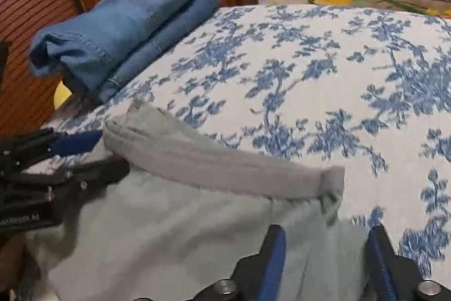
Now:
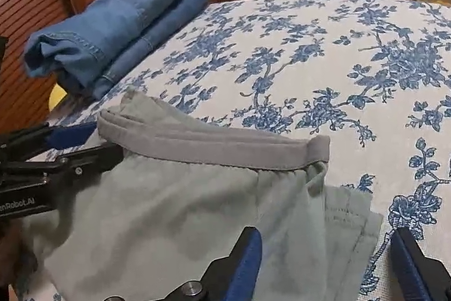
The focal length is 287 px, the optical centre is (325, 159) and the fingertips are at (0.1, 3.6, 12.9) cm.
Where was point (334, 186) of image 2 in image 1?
[346, 219]
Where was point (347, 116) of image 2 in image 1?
[360, 141]
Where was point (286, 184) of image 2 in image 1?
[300, 214]
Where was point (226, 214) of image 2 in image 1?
[236, 242]
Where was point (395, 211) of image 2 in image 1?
[404, 246]
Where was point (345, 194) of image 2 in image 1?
[359, 229]
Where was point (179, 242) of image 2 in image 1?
[189, 268]
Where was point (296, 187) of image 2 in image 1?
[310, 217]
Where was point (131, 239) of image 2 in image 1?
[138, 262]
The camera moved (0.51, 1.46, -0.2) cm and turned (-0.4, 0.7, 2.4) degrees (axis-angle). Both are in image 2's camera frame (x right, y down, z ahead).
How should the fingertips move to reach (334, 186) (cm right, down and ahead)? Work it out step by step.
Match in image 1: (346, 219)
Lens distortion: small
Corrected for the turn = (346, 219) rotated by (0.4, -0.7, -2.4) degrees = (345, 216)
Parallax in y = 216 − 186 = 30 px
Pixels from centre = 216 − 159 = 57 px
Depth = (focal length × move down − pixels from centre × move ahead) ÷ parallax = (287 × 1.46 − 57 × (-0.2)) ÷ 30 = (419.02 − (-11.4)) ÷ 30 = 430.42 ÷ 30 = 14.3 cm
Right of the camera = (x − centre x) × depth ÷ focal length = (334 − 325) × 14.3 ÷ 287 = 0.4 cm
Down from the camera = (y − centre y) × depth ÷ focal length = (186 − 159) × 14.3 ÷ 287 = 1.3 cm
From the fingertips = (right, down, depth) − fingertips = (0.4, 1.3, 14.3) − (0.1, 3.6, 12.9) = (0.3, -2.3, 1.4) cm
Between the fingers? no
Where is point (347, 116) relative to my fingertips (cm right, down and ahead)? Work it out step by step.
Match in image 1: (360, 141)
Lens distortion: small
Corrected for the turn = (360, 141) rotated by (0.4, -0.7, -2.4) degrees = (356, 138)
Parallax in y = 138 − 116 = 22 px
Pixels from centre = 138 − 159 = -21 px
Depth = (focal length × move down − pixels from centre × move ahead) ÷ parallax = (287 × 1.46 − (-21) × (-0.2)) ÷ 22 = (419.02 − 4.2) ÷ 22 = 414.82 ÷ 22 = 18.9 cm
Right of the camera = (x − centre x) × depth ÷ focal length = (347 − 325) × 18.9 ÷ 287 = 1.4 cm
Down from the camera = (y − centre y) × depth ÷ focal length = (116 − 159) × 18.9 ÷ 287 = -2.8 cm
From the fingertips = (right, down, depth) − fingertips = (1.4, -2.8, 18.9) − (0.1, 3.6, 12.9) = (1.3, -6.4, 6.0) cm
Between the fingers? no
